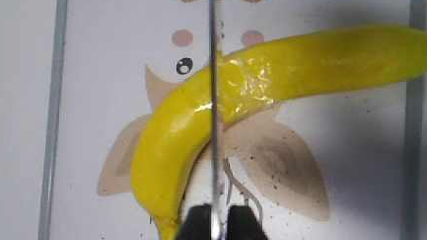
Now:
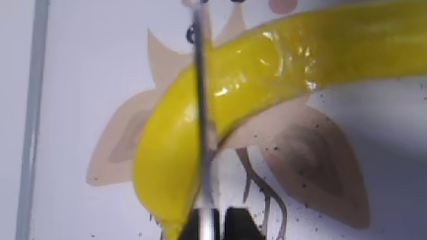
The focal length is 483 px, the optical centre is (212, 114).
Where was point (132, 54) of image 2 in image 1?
[133, 85]
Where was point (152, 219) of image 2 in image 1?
[152, 222]
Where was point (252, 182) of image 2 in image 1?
[234, 186]
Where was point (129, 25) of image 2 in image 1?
[130, 62]
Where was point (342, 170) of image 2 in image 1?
[305, 172]
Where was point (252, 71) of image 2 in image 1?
[224, 91]
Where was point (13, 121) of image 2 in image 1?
[36, 146]
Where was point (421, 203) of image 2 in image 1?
[370, 197]
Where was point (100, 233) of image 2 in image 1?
[108, 236]
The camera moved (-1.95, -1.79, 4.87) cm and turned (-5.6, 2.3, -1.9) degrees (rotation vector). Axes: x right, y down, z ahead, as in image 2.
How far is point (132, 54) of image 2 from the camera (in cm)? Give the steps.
In image 1: (133, 85)
Lens distortion: small
With the camera's turn undone = (133, 85) rotated by (5.6, -2.3, 1.9) degrees = (114, 34)
Shift in y = 34 − 54 = -20 px
Pixels from centre = 34 − 114 = -80 px
Depth = (focal length × move down − pixels from centre × move ahead) ÷ shift = (483 × (-1.79) − (-80) × 4.87) ÷ (-20) = (-864.57 − (-389.6)) ÷ (-20) = -474.97 ÷ (-20) = 23.7 cm
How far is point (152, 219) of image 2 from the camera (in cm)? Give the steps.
In image 1: (152, 222)
Lens distortion: small
With the camera's turn undone = (152, 222) rotated by (5.6, -2.3, 1.9) degrees = (131, 171)
Shift in y = 171 − 219 = -48 px
Pixels from centre = 171 − 114 = 57 px
Depth = (focal length × move down − pixels from centre × move ahead) ÷ shift = (483 × (-1.79) − 57 × 4.87) ÷ (-48) = (-864.57 − 277.59) ÷ (-48) = -1142.16 ÷ (-48) = 23.8 cm
